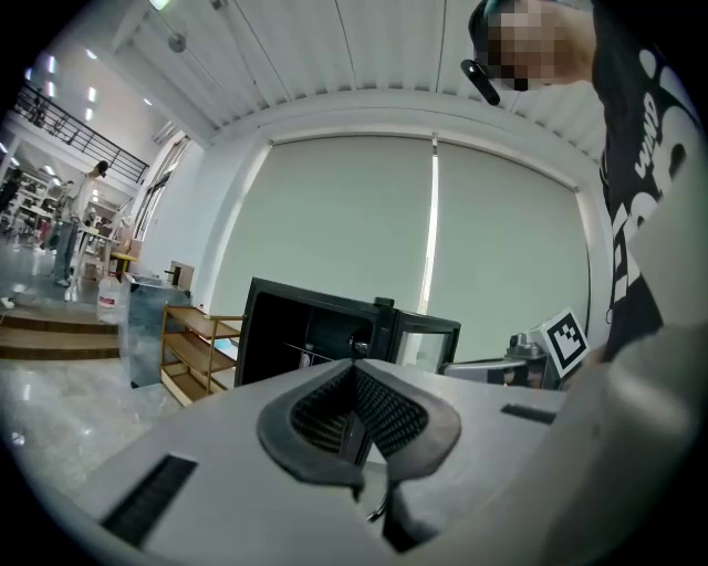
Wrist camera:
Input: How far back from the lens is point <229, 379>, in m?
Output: Point <229, 379> sits about 1.03 m away.
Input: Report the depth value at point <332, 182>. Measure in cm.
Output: The camera is 131 cm from point <332, 182>.
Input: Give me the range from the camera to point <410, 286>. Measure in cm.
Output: Approximately 106 cm.
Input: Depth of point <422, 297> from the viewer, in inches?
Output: Depth: 41 in.
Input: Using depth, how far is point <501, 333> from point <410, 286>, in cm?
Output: Looks like 73 cm.
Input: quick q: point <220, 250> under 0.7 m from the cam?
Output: No.
